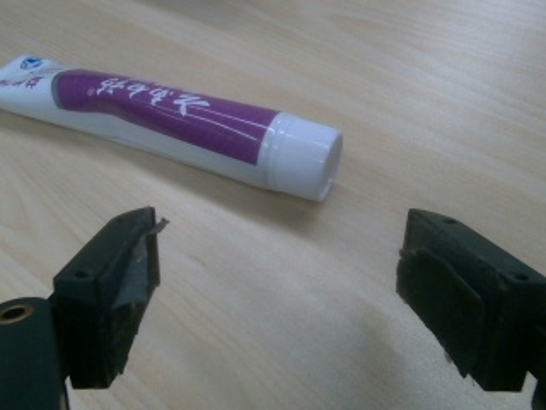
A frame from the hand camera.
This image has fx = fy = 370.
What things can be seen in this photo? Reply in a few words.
A tube, a table and gripper fingers
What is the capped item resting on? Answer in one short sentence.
The tube is lying on a wooden surface.
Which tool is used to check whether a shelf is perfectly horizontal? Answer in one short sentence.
A spirit level is used to check that a shelf is horizontal.
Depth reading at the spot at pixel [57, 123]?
17.2cm
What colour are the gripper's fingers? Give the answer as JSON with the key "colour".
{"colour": "black"}
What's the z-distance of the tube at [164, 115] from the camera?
14.1cm
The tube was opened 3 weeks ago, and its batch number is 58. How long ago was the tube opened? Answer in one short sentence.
The tube was opened 3 weeks ago.
